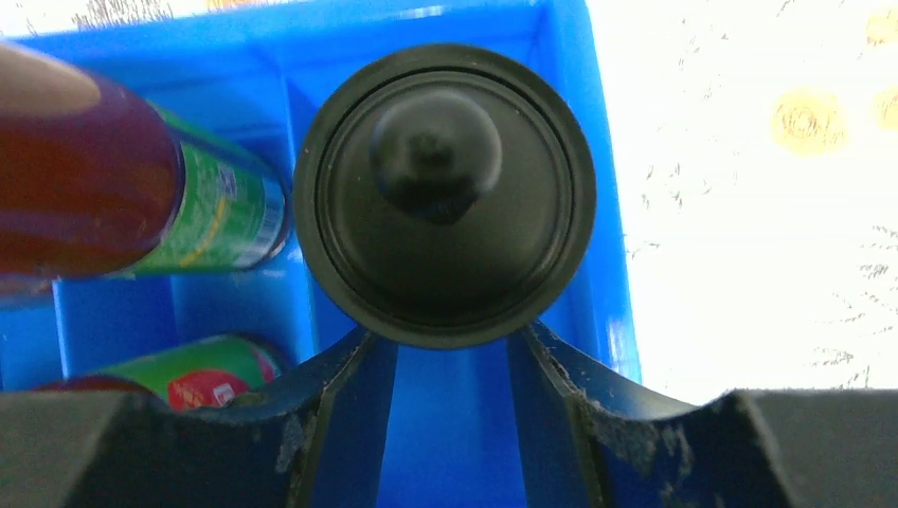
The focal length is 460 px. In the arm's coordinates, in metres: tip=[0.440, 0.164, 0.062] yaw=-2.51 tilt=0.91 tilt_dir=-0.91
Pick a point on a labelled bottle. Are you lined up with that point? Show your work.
Labelled bottle: at (139, 198)
Going straight down, the gripper lands at: (450, 315)
Offset right in the picture ≈ -0.072 m
Offset up in the picture ≈ 0.032 m
Picture right, in the arm's axes = (cos(yaw), sin(yaw)) = (cos(-2.51), sin(-2.51)) = (-0.807, -0.590)
Picture up, in the arm's axes = (-sin(yaw), cos(yaw)) = (0.590, -0.807)
Move = offset right × picture right + offset up × picture up = -0.072 × (-0.807, -0.590) + 0.032 × (0.590, -0.807) = (0.077, 0.017) m
New position = tip + move = (0.440, 0.164) + (0.077, 0.017) = (0.517, 0.181) m
Distance to move = √(0.077² + 0.017²) = 0.079 m
Lined up (within 0.02 m)? 0.079 ≥ 0.02, so no
